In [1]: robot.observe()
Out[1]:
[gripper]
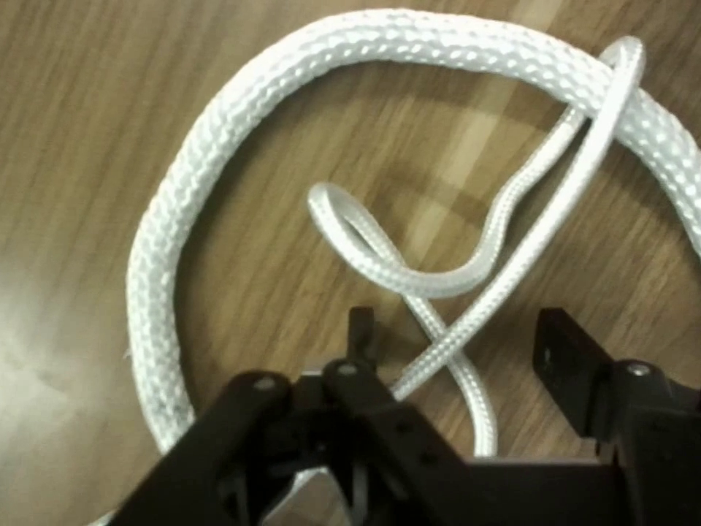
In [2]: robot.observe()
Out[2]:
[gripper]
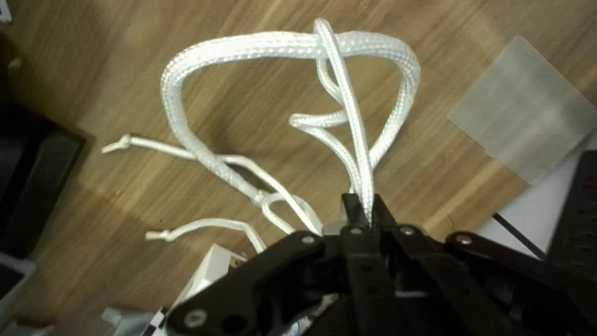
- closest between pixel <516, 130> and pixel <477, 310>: pixel <477, 310>
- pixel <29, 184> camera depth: 0.32 m
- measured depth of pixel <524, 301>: 0.10 m
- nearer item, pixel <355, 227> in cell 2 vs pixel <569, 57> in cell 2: pixel <355, 227> in cell 2
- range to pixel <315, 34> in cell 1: 0.15 m
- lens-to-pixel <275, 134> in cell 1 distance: 0.17 m
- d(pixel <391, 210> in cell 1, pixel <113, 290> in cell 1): 0.09 m
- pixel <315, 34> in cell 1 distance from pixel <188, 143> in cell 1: 0.05 m
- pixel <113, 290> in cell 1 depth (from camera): 0.18 m
